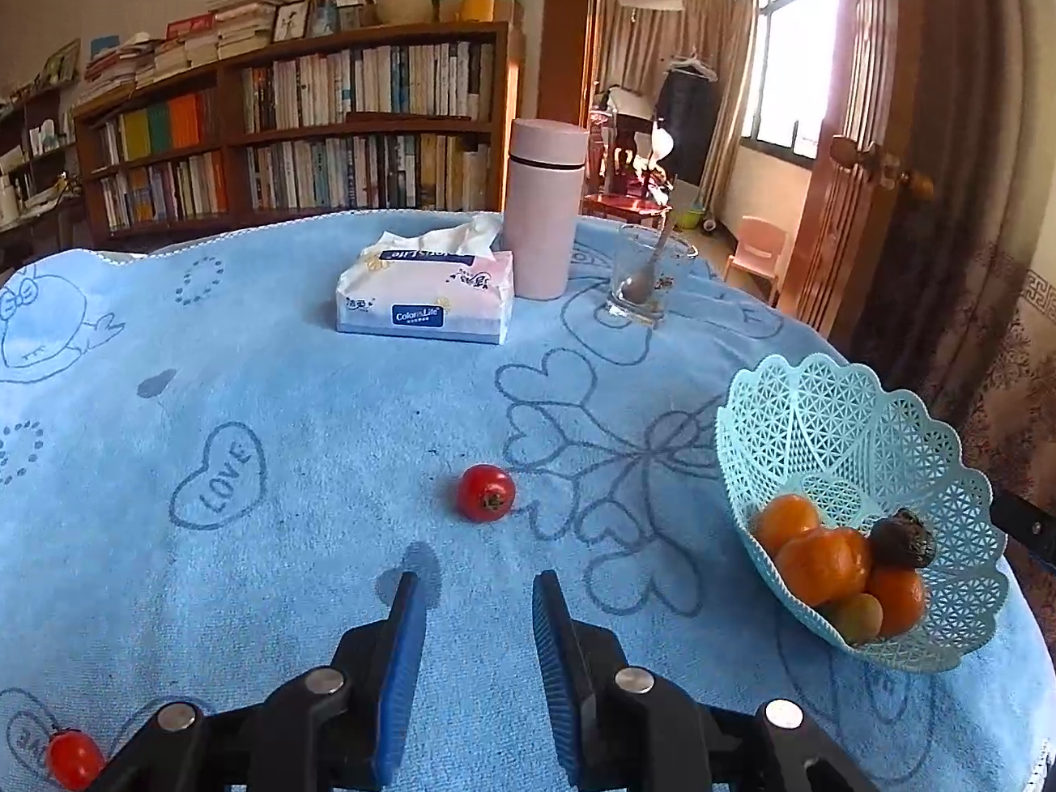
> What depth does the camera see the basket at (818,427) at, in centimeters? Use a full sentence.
The range from the camera to the basket at (818,427) is 27.9 cm.
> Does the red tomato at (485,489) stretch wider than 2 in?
no
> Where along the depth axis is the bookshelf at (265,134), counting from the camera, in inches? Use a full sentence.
The z-distance from the camera to the bookshelf at (265,134) is 43.8 in.
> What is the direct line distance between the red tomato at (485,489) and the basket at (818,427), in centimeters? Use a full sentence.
The distance separating the red tomato at (485,489) and the basket at (818,427) is roughly 23.2 cm.
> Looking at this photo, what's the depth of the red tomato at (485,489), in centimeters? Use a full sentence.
The red tomato at (485,489) appears at a camera distance of 23.6 cm.
